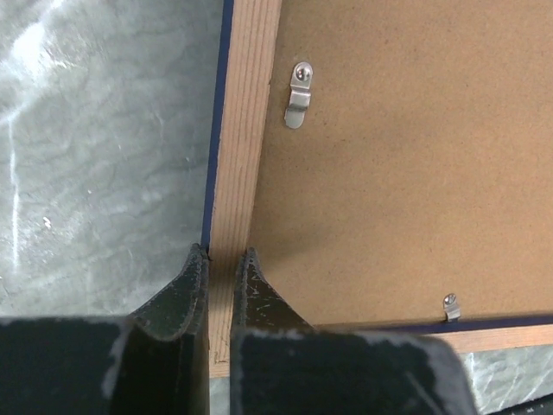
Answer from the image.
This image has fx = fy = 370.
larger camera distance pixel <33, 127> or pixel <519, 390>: pixel <519, 390>
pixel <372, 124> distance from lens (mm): 153
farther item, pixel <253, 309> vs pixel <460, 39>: pixel <460, 39>
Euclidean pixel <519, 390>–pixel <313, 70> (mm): 277
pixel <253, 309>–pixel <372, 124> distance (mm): 99
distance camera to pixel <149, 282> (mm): 154
